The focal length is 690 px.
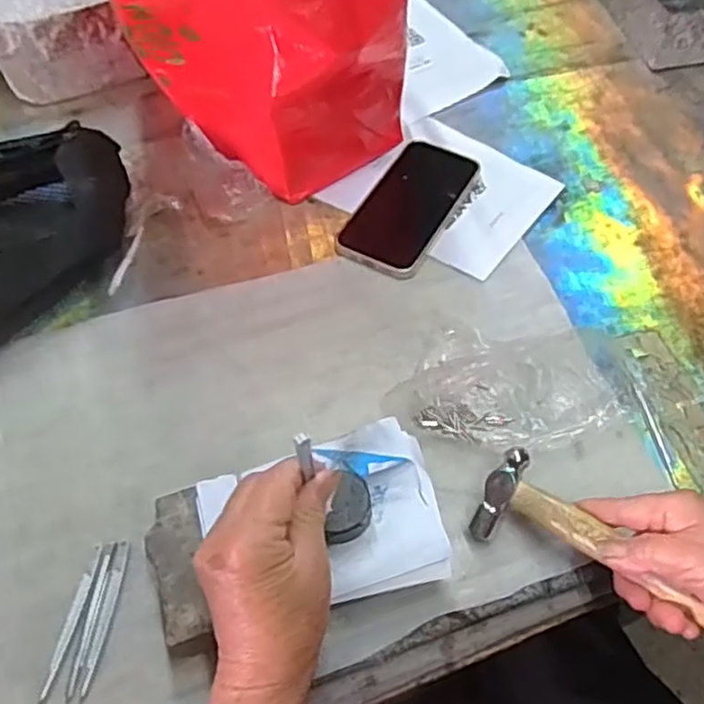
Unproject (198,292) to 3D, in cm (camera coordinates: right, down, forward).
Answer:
(-11.6, -4.4, 56.1)

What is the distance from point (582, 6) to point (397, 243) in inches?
15.59

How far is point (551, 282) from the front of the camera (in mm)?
549

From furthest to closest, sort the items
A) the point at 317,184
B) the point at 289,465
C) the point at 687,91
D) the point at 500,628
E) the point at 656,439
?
the point at 687,91 → the point at 317,184 → the point at 656,439 → the point at 500,628 → the point at 289,465

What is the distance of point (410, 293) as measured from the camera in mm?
547

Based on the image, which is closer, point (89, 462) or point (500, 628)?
point (500, 628)

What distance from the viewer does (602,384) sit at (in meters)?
0.490

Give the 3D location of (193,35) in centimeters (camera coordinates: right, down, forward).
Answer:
(-11.1, -23.0, 53.7)

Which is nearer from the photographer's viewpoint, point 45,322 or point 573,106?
point 45,322

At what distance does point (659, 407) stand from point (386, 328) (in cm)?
21.4

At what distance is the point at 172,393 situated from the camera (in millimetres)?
514

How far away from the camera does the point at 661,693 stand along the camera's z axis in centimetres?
45.3

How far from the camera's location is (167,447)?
1.602 ft

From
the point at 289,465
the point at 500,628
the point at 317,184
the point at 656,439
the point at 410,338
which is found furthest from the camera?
the point at 317,184

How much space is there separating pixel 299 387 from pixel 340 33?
0.827 feet

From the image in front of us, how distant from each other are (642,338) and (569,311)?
0.199ft

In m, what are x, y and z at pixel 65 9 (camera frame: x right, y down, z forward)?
(-0.230, -0.280, 0.623)

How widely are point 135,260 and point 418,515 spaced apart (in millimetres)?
318

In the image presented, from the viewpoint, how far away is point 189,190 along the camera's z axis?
60.5 cm

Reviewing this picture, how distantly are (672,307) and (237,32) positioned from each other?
0.387 metres

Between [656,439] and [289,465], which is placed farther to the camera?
[656,439]

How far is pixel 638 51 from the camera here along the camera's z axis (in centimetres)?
69.6

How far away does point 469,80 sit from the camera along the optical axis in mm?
682
